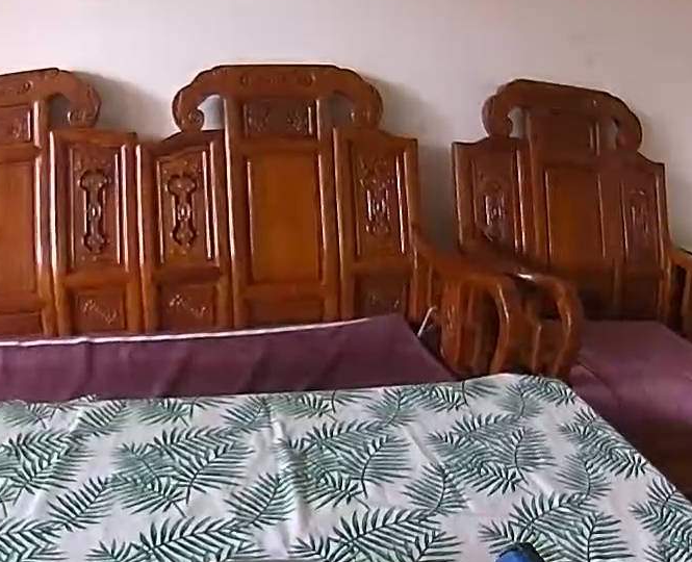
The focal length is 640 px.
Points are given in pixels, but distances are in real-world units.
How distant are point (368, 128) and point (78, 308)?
861mm

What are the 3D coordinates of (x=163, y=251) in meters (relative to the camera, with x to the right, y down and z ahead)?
(-0.442, -0.078, 1.527)

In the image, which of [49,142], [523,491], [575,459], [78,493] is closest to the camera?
[78,493]

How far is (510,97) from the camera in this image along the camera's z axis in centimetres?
167.8

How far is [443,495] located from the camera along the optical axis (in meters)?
0.713

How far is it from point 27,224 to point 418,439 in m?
1.143

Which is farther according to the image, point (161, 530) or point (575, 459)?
point (575, 459)

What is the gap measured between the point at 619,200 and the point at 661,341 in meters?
0.438

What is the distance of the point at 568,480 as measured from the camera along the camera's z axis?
2.480 ft

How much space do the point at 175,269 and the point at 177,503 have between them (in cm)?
93.8

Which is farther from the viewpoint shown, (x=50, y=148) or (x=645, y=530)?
(x=50, y=148)

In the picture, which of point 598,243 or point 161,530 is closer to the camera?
point 161,530

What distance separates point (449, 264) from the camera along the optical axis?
137.6 cm

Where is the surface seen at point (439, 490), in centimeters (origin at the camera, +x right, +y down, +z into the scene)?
(11.6, 24.2, 72.3)

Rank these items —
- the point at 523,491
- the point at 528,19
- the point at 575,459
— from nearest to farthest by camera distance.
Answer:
the point at 523,491
the point at 575,459
the point at 528,19

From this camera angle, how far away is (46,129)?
145.2 cm

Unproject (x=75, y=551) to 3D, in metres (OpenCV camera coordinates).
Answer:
(-0.272, 0.273, 0.568)

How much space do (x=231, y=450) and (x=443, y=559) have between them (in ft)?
1.039

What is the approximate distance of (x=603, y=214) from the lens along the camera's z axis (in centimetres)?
174.8

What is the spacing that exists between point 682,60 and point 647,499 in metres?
1.621

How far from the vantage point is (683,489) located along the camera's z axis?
4.027 ft

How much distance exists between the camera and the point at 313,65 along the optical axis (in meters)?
1.574

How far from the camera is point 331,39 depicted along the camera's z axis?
5.238 ft
